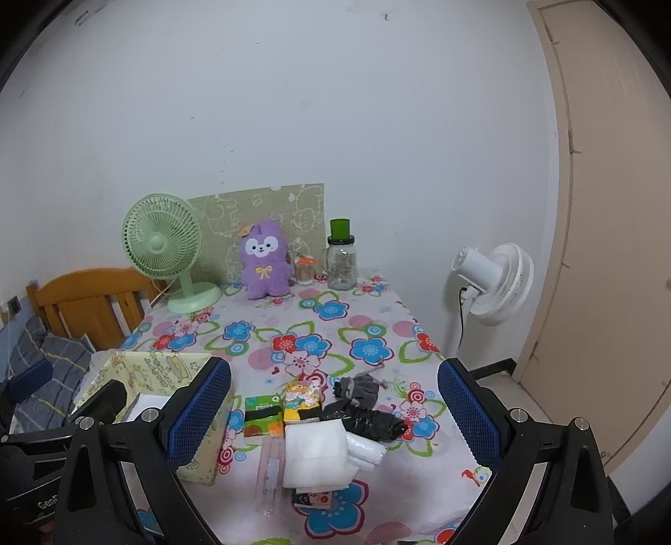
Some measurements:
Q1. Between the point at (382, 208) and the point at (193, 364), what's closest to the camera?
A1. The point at (193, 364).

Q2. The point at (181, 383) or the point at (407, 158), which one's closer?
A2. The point at (181, 383).

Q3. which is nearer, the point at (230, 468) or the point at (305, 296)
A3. The point at (230, 468).

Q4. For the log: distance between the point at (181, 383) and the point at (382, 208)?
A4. 0.720 metres.

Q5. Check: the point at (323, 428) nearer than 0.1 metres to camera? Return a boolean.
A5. False

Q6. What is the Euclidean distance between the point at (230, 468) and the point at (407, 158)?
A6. 0.878 metres.

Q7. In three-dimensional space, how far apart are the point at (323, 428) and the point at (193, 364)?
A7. 0.200 metres.

